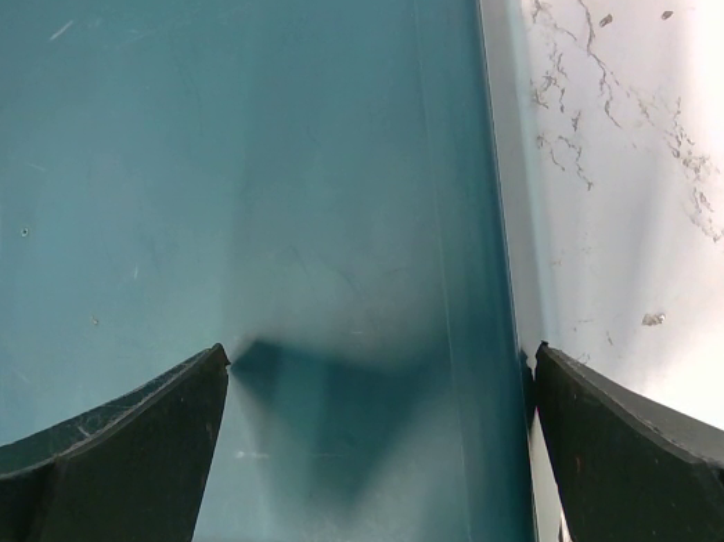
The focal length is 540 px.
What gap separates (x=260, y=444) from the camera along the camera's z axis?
0.154 metres

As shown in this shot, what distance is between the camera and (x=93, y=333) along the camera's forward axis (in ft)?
0.597

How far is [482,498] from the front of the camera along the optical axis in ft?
0.403

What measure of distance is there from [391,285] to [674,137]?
0.643ft

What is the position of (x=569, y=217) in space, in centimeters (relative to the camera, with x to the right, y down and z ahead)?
(10.6, -2.7, 27.1)

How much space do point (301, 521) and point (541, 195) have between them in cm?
20.2

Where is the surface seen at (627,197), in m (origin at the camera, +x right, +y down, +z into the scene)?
(0.131, -0.036, 0.261)

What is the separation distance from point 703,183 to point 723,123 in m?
0.029

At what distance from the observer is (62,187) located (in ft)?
0.631

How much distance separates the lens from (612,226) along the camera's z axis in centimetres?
26.3

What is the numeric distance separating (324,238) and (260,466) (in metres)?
0.067

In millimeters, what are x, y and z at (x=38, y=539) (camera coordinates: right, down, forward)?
(-42, 35, 70)

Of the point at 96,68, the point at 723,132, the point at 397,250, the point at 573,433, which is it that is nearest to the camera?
the point at 573,433

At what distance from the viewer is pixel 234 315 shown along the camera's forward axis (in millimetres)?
159

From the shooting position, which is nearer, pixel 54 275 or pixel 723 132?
pixel 54 275

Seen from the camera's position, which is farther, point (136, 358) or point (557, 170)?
point (557, 170)

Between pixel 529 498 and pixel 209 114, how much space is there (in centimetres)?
13.9

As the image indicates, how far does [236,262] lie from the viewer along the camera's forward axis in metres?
0.160

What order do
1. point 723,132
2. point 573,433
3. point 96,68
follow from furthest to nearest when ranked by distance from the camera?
1. point 723,132
2. point 96,68
3. point 573,433

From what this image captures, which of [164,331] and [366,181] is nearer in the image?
[366,181]

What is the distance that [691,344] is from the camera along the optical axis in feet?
0.809

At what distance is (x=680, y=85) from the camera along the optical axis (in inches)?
10.01

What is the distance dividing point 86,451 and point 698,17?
0.995 feet
